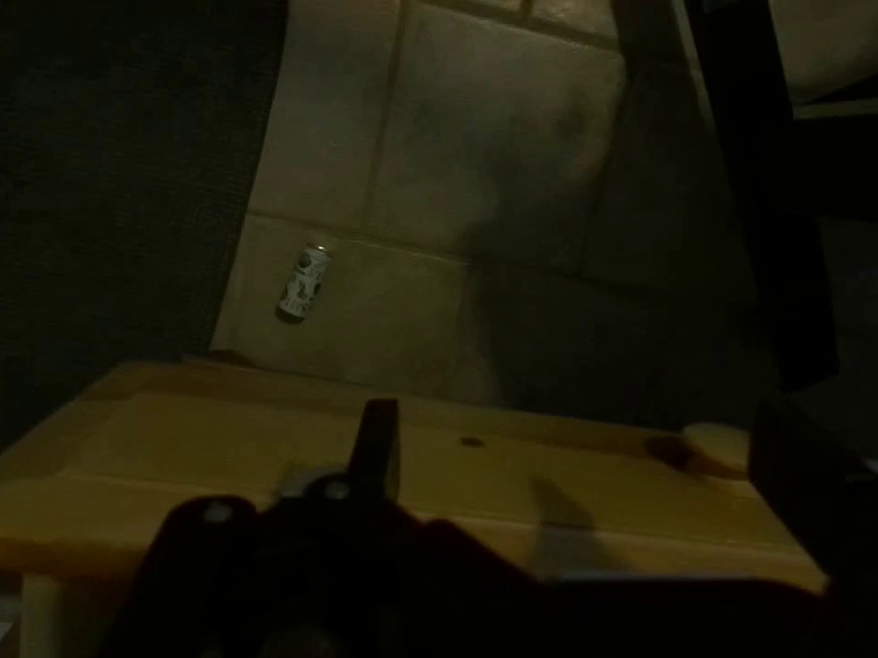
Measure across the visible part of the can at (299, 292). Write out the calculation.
Real size: about 11.1 cm
Edges: (287, 320), (321, 246)
Apparent size = sqrt((321 - 287)^2 + (320 - 246)^2) = 81 px
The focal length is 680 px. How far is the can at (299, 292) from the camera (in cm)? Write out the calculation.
Distance = focal length * real size / apparent size = 680 * 11.1 / 81 = 93.2 cm
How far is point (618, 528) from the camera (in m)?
0.231
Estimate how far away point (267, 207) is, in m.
0.870
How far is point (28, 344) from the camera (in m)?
0.888
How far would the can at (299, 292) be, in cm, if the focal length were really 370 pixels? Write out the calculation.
Distance = focal length * real size / apparent size = 370 * 11.1 / 81 = 50.7 cm
